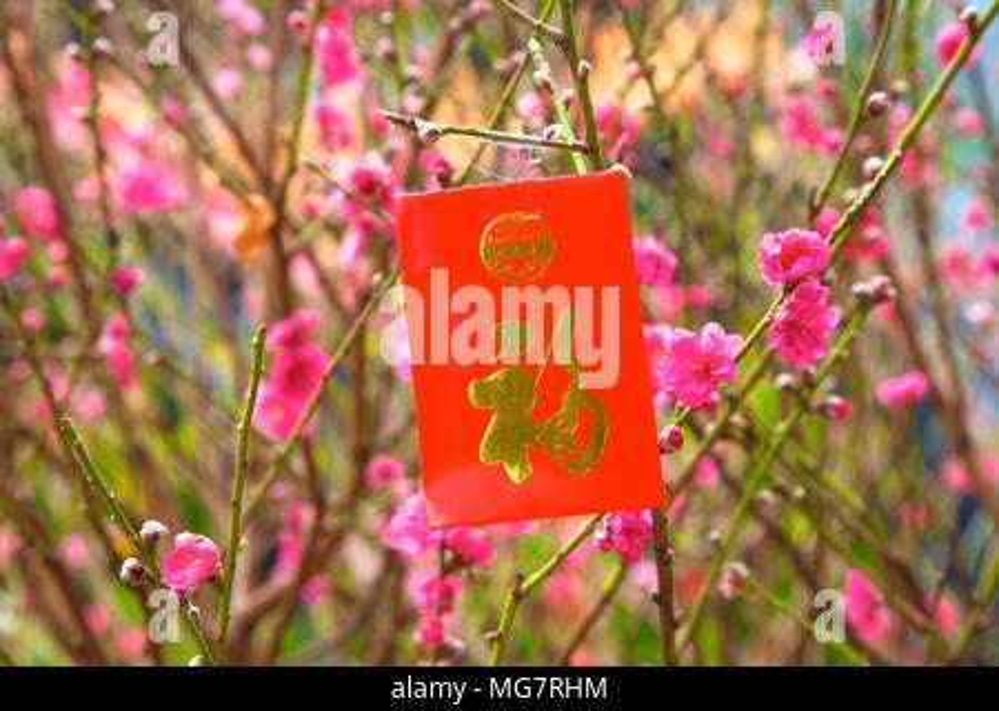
Input: Checking: how far is the red envelope at (527,349) from my camera right now?
Output: 68.8 centimetres
Input: What's the spatial distance between the pink peach blossom at (804,325) and pixel (567,501)?
Output: 12.6 centimetres
Input: what depth is the pink peach blossom at (804,325) at
Output: 74.9 centimetres
Input: In this image, is pixel (704,367) over 100 centimetres away from the camera?
Output: No
Input: How far apart, point to point, are the red envelope at (527,349) and pixel (480,321)?
Output: 1.9 centimetres
Input: What's the z-distance of pixel (480,321) from the camera?
Output: 68.3 centimetres
Input: depth of pixel (567,501)
Output: 68.4 centimetres
